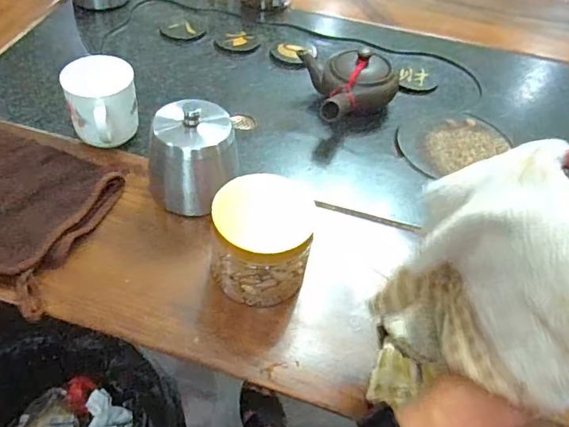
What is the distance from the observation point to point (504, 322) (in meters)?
0.268

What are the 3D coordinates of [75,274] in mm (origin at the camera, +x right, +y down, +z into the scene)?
(-183, 53, 424)

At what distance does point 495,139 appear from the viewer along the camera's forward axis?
61.0cm

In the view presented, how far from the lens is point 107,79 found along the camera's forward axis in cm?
49.4

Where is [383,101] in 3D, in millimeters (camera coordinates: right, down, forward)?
(121, -139, 617)

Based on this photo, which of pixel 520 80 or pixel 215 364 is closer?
pixel 215 364

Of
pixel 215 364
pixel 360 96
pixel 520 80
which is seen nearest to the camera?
pixel 215 364

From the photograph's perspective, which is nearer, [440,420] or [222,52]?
[440,420]

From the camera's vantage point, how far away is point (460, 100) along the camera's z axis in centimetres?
65.8

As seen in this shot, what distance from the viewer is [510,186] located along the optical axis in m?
0.278

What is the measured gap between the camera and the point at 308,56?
61.5 centimetres

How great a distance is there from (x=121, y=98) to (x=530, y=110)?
1.644 feet

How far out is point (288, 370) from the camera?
1.291 ft

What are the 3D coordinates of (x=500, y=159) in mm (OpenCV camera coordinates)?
(130, -33, 308)

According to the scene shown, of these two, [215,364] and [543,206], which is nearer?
[543,206]

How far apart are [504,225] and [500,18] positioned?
27.45 inches

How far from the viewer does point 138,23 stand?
72.3 cm

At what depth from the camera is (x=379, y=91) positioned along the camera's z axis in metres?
0.608

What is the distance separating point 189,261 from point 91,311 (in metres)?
0.097

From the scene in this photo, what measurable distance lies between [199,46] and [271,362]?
0.475 meters

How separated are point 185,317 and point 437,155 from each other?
34.3 centimetres

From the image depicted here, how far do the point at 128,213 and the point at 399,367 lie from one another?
0.932 feet

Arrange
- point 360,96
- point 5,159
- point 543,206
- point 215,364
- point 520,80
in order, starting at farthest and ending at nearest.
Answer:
point 520,80
point 360,96
point 5,159
point 215,364
point 543,206
